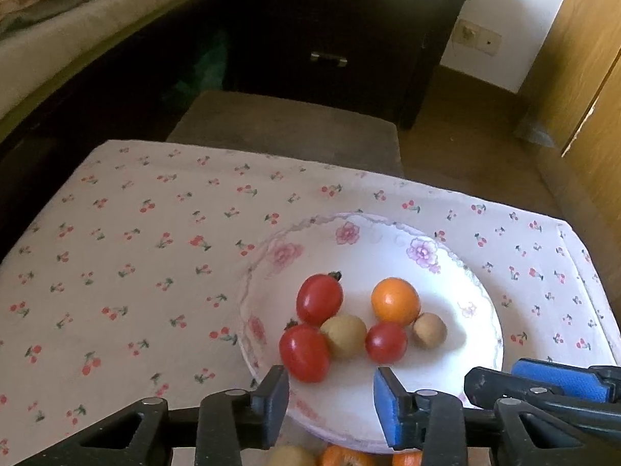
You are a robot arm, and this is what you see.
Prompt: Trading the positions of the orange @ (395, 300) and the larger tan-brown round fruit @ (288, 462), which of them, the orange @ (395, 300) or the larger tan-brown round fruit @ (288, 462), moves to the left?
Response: the orange

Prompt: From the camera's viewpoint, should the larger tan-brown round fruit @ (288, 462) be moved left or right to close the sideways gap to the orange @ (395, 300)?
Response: right

